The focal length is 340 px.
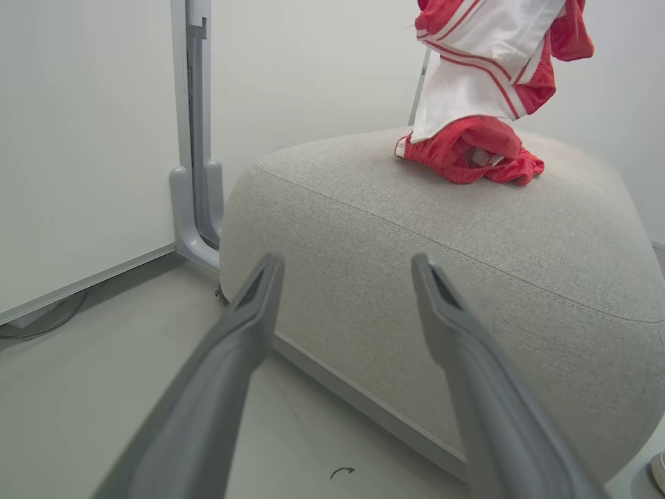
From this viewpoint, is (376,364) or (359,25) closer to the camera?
(376,364)

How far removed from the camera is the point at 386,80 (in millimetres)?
1169

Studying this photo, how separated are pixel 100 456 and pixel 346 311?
36.5cm

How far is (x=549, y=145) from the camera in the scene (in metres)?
0.738

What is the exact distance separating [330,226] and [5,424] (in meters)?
0.504

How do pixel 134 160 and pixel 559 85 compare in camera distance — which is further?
pixel 559 85

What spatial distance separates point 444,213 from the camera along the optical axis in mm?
350

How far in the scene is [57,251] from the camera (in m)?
0.545

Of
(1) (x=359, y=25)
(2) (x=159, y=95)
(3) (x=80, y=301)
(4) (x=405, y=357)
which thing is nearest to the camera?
(4) (x=405, y=357)

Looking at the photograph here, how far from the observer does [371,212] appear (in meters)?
0.367

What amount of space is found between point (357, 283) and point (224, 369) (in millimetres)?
302

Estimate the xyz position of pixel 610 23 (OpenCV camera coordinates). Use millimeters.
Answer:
(895, -729, 960)

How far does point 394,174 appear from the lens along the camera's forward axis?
1.360 feet

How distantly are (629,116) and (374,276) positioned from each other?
4.273 ft

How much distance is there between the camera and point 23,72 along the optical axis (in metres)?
0.423

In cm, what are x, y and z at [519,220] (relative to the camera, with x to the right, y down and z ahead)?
(19.9, -3.1, 34.1)

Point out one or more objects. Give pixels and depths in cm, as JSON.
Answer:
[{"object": "big grey seat", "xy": [470, 229], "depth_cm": 33.1}]

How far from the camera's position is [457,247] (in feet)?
1.055
